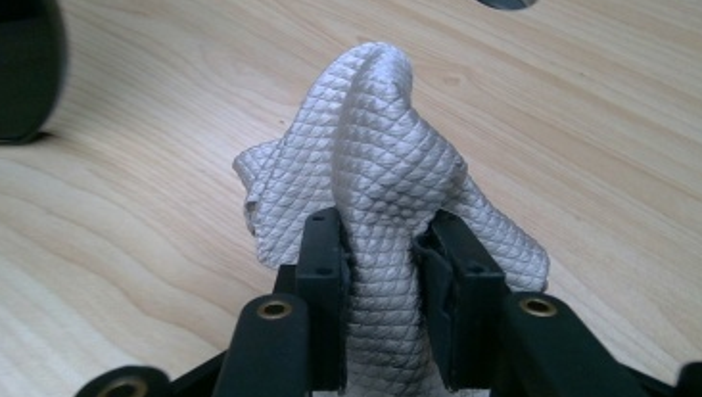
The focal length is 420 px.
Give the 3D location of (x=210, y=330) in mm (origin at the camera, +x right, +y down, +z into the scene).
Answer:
(-56, 53, 163)

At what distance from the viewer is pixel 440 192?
3.64 inches

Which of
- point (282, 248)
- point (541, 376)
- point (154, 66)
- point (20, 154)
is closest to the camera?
point (541, 376)

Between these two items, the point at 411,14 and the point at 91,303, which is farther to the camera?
the point at 411,14

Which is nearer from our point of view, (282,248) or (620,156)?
(282,248)

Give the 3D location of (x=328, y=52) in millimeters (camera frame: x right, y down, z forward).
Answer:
(-13, -85, 245)

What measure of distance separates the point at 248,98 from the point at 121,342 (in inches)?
5.22

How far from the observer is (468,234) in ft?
0.29

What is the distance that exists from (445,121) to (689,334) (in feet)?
0.46

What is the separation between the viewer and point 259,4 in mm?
264

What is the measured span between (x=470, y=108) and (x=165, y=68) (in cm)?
17.1

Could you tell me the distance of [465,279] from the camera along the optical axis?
0.237ft

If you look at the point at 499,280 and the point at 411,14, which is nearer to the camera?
the point at 499,280

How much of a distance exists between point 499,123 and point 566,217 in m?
0.06

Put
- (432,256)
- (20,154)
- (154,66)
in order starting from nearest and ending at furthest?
(432,256) < (20,154) < (154,66)

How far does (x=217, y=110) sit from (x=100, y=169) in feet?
0.21

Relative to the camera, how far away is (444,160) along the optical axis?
0.09 m

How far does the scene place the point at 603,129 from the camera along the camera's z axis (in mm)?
224

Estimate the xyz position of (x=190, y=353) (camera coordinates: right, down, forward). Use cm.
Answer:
(-6.2, 6.0, 15.8)

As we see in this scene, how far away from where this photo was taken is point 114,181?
197 mm

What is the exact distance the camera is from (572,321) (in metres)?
0.06

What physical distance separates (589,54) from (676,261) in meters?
0.13

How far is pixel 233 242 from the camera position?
18.3 centimetres
